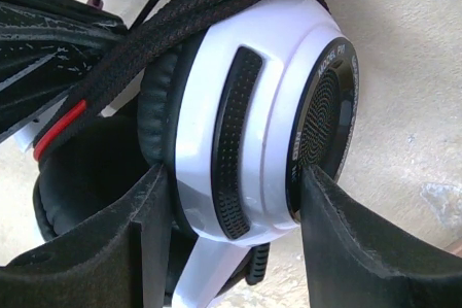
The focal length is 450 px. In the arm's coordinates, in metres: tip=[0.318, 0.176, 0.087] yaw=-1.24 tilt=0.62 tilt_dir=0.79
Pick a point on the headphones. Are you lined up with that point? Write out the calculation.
Headphones: at (238, 115)
Going straight down, the gripper lands at: (236, 171)
Offset right in the picture ≈ 0.004 m
Offset up in the picture ≈ 0.024 m
Picture right, in the arm's axes = (cos(yaw), sin(yaw)) = (cos(-1.24), sin(-1.24)) = (0.325, -0.946)
Picture up, in the arm's axes = (-sin(yaw), cos(yaw)) = (0.946, 0.325)
Move = offset right × picture right + offset up × picture up = 0.004 × (0.325, -0.946) + 0.024 × (0.946, 0.325) = (0.024, 0.004) m
Target = tip + move = (0.318, 0.176) + (0.024, 0.004) = (0.342, 0.180) m
Length of the move = √(0.024² + 0.004²) = 0.024 m
Lined up (within 0.02 m)? 0.024 ≥ 0.02, so no
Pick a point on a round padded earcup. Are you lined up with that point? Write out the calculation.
Round padded earcup: at (96, 167)
Going straight down, the gripper lands at: (236, 171)
Offset right in the picture ≈ -0.057 m
Offset up in the picture ≈ -0.007 m
Picture right, in the arm's axes = (cos(yaw), sin(yaw)) = (cos(-1.24), sin(-1.24)) = (0.325, -0.946)
Picture up, in the arm's axes = (-sin(yaw), cos(yaw)) = (0.946, 0.325)
Move = offset right × picture right + offset up × picture up = -0.057 × (0.325, -0.946) + (-0.007) × (0.946, 0.325) = (-0.025, 0.052) m
Target = tip + move = (0.318, 0.176) + (-0.025, 0.052) = (0.293, 0.228) m
Length of the move = √((-0.025)² + 0.052²) = 0.058 m
Lined up (within 0.02 m)? 0.058 ≥ 0.02, so no
